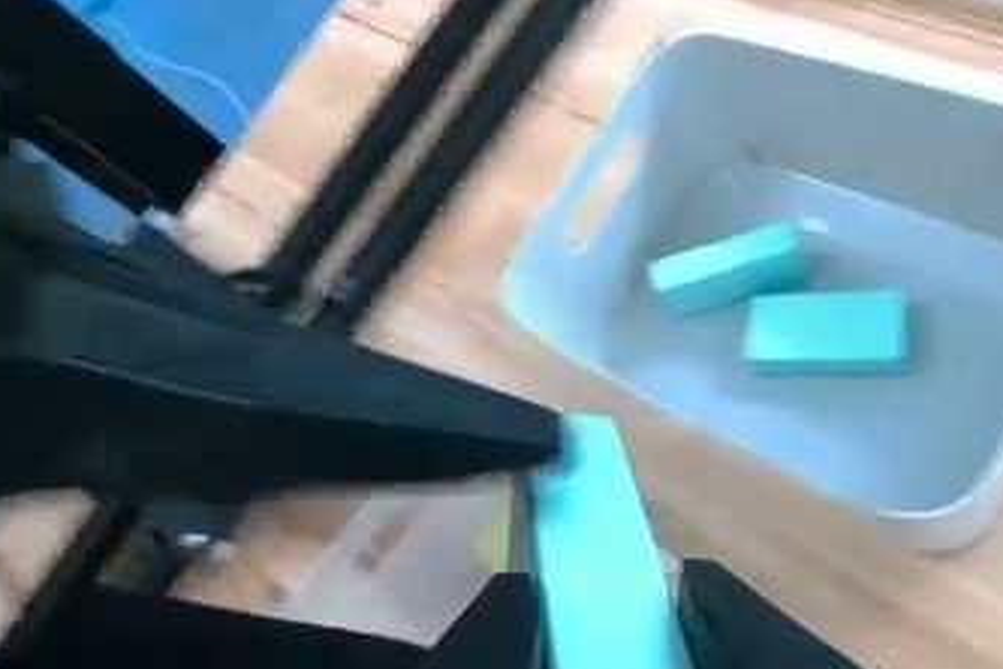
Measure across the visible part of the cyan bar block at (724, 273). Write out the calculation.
Physical span ~ 6.2 cm
Opposite edges: (656, 294), (806, 249)
Apparent span = sqrt((806 - 656)**2 + (294 - 249)**2) = 157 px
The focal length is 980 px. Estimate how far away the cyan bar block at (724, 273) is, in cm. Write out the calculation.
Depth = focal length * physical span / apparent span = 980 * 6.2 / 157 = 38.7 cm
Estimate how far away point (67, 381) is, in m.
0.10
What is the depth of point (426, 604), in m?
0.45
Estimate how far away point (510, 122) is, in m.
0.53
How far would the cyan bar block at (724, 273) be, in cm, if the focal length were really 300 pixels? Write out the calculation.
Depth = focal length * physical span / apparent span = 300 * 6.2 / 157 = 11.8 cm
